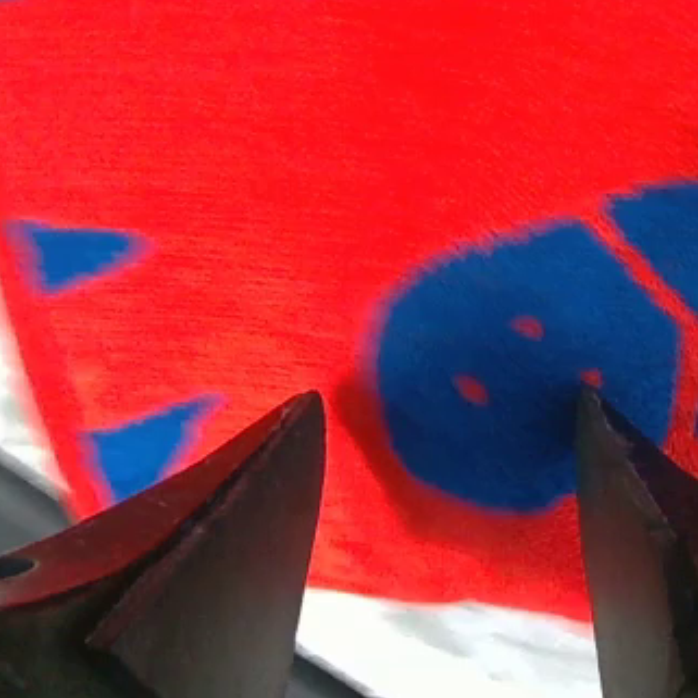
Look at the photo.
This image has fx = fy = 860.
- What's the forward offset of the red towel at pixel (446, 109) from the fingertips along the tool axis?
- 0.025 m
